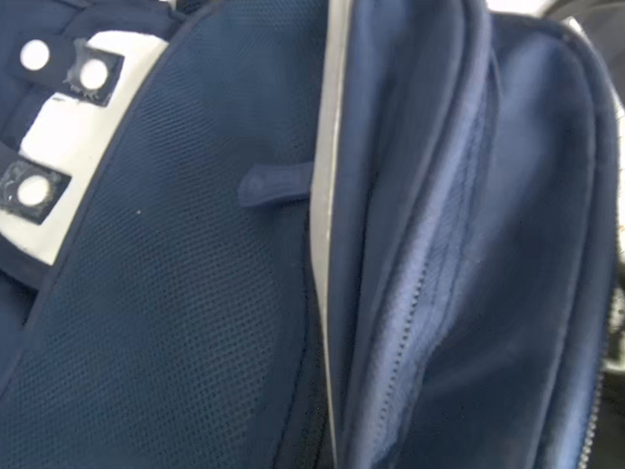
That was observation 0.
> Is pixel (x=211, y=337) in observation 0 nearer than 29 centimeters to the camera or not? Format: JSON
{"value": true}
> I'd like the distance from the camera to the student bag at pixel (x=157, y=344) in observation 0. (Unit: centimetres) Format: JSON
{"value_cm": 12.8}
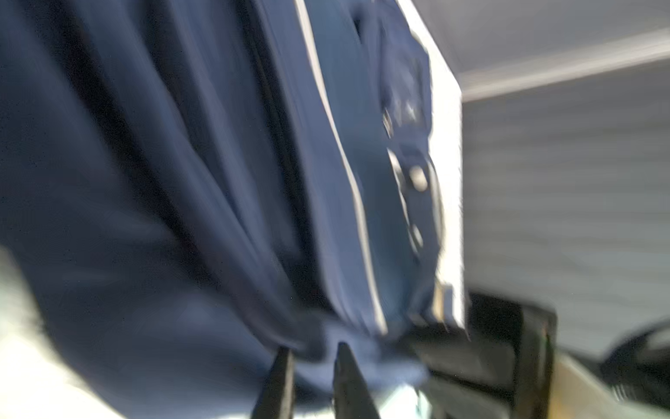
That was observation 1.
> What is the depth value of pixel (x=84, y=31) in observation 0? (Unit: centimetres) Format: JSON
{"value_cm": 20.7}
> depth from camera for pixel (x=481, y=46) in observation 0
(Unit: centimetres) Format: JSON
{"value_cm": 7.2}
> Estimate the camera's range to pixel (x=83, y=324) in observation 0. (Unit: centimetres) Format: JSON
{"value_cm": 13.9}
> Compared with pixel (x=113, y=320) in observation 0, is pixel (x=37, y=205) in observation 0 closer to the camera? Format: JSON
{"value": false}
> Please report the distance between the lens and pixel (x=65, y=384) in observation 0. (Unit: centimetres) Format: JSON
{"value_cm": 12.8}
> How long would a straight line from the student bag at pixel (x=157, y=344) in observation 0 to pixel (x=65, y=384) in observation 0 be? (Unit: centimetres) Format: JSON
{"value_cm": 3.3}
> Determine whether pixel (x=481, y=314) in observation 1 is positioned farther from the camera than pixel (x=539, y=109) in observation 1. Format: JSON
{"value": false}
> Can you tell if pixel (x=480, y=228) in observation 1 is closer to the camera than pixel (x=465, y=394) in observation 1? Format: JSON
{"value": false}
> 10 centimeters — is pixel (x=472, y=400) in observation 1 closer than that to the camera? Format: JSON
{"value": false}
